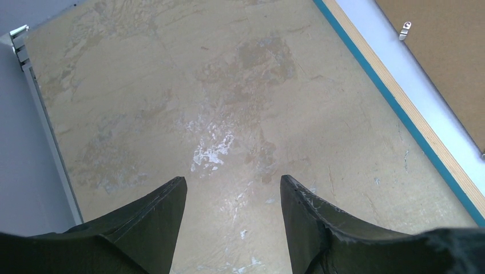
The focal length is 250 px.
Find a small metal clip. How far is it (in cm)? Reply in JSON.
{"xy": [406, 27], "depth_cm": 33.7}
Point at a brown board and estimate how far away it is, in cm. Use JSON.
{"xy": [445, 38], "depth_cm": 33.0}
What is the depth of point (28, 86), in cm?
43.3
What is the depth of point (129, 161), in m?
0.371
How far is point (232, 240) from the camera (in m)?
0.335
